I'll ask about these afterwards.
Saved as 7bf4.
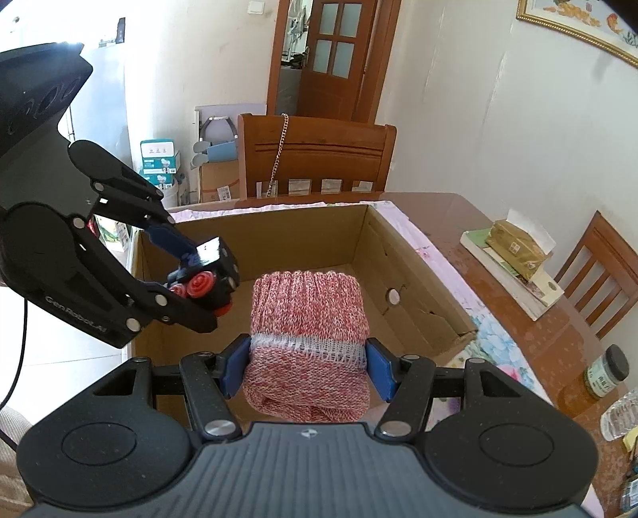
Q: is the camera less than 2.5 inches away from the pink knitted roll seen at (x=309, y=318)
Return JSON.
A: {"value": false}
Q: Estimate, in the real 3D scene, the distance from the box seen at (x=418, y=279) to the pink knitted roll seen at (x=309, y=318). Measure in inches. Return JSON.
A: {"value_in": 8.4}
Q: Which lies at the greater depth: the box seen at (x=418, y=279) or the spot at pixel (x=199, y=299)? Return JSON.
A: {"value": "box seen at (x=418, y=279)"}
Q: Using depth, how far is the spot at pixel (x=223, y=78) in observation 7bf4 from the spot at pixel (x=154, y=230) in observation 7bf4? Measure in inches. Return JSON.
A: {"value_in": 65.5}
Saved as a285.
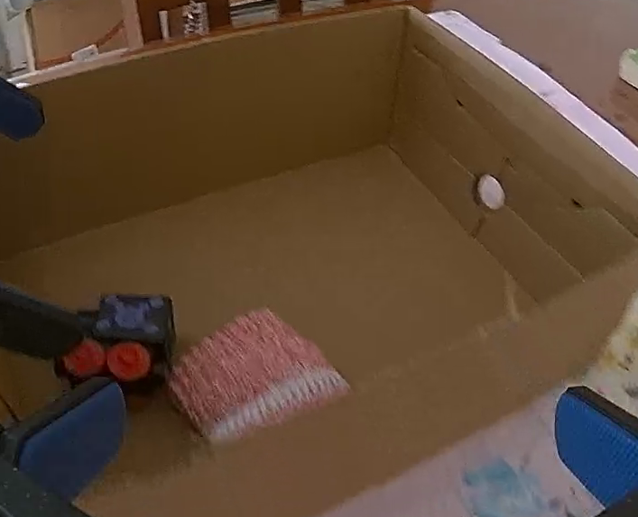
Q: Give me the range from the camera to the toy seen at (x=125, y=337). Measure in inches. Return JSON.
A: {"value_in": 11.8}
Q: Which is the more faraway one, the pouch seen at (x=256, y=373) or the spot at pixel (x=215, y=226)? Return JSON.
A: {"value": "spot at pixel (x=215, y=226)"}
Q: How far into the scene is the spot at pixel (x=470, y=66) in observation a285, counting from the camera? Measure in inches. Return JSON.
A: {"value_in": 14.2}
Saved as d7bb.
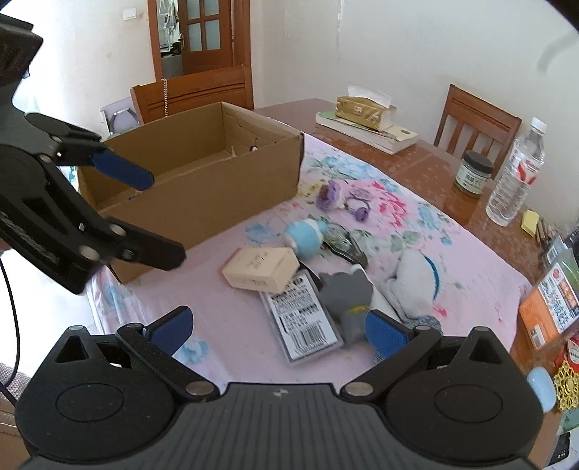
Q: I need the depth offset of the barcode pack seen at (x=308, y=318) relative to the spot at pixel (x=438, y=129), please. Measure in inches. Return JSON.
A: {"value_in": -31.7}
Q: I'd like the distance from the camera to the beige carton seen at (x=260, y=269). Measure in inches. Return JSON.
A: {"value_in": 9.8}
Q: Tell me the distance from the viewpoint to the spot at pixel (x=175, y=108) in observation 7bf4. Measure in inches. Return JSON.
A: {"value_in": 54.4}
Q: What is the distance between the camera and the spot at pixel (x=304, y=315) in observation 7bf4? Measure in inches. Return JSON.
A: {"value_in": 5.7}
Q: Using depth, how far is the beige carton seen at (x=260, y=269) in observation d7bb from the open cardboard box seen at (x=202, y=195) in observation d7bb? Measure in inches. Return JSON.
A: {"value_in": 4.5}
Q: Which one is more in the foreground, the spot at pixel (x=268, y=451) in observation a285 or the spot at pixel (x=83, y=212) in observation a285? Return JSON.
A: {"value": "spot at pixel (x=268, y=451) in observation a285"}
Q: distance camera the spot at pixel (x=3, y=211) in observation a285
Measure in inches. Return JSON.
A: {"value_in": 13.4}
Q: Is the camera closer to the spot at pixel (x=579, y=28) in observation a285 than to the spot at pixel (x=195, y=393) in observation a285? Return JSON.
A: {"value": false}
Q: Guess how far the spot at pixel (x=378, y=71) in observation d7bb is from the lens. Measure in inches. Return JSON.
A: {"value_in": 46.8}
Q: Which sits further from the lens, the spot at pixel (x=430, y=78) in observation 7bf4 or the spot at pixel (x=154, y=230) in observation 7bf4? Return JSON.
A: {"value": "spot at pixel (x=430, y=78) in observation 7bf4"}
